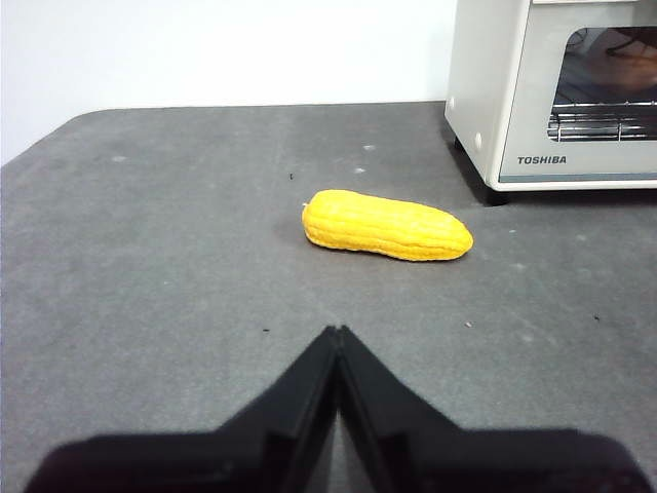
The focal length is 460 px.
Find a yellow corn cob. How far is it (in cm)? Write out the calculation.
Location: (345, 220)
Edges: (302, 213), (472, 240)
Span in pixels = √((472 − 302)² + (240 − 213)²) = 172 px
Real span ≈ 13.5 cm
Distance from the camera = focal length × real span / span in pixels = 460 × 13.5 / 172 = 36.1 cm
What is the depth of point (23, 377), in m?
0.28
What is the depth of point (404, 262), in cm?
36.6
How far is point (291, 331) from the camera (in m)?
0.30
